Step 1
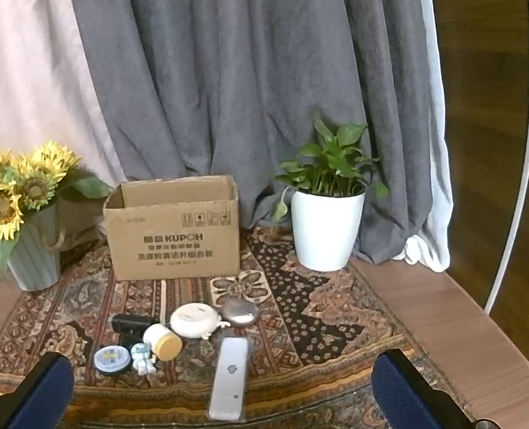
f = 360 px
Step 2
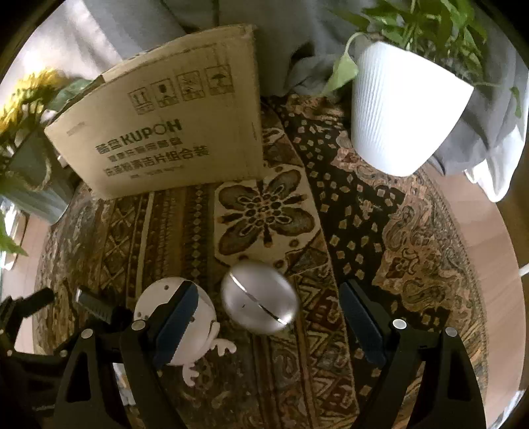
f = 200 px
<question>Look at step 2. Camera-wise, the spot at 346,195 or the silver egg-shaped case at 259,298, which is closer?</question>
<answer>The silver egg-shaped case at 259,298</answer>
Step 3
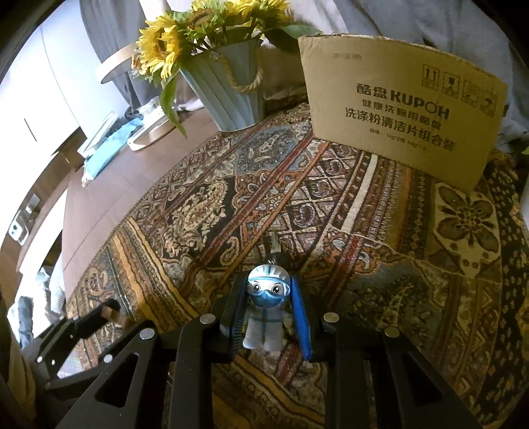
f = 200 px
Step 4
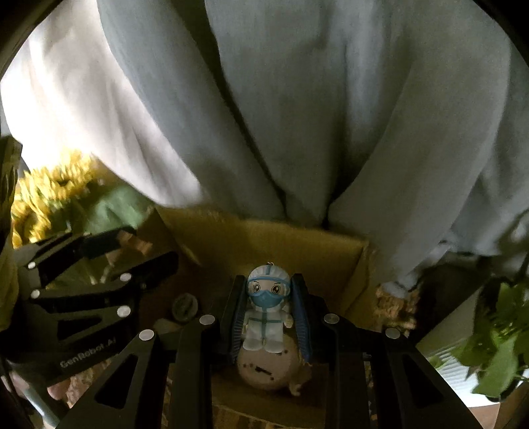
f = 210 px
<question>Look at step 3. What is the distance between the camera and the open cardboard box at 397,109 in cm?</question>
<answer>15.2 centimeters</answer>
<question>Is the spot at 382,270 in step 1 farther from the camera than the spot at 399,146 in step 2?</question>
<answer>Yep</answer>
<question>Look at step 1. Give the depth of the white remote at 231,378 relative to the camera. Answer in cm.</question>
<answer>40.9 centimeters</answer>
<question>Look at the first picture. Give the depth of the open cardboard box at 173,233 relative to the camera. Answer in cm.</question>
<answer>59.5 centimeters</answer>
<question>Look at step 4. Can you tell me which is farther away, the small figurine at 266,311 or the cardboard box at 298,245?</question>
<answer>The cardboard box</answer>
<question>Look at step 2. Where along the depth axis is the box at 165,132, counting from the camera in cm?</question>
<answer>14.3 centimeters</answer>
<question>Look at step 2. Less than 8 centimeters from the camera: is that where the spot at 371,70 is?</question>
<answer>Nope</answer>
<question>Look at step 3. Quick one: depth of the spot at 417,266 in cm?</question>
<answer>13.1 centimeters</answer>
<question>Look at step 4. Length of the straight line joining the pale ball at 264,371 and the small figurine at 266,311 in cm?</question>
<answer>11.7 centimeters</answer>
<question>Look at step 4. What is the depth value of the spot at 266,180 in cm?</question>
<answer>16.9 centimeters</answer>
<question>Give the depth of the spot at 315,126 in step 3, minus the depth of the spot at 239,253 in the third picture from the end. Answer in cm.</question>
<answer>6.9 centimeters</answer>
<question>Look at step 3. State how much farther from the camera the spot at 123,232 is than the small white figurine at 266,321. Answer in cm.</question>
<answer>14.3 centimeters</answer>
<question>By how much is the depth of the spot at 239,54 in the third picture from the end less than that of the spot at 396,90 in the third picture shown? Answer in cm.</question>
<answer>4.2 centimeters</answer>
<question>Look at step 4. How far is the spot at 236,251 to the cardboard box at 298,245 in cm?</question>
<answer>7.6 centimeters</answer>
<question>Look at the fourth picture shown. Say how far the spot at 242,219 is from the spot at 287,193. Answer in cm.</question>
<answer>4.7 centimeters</answer>
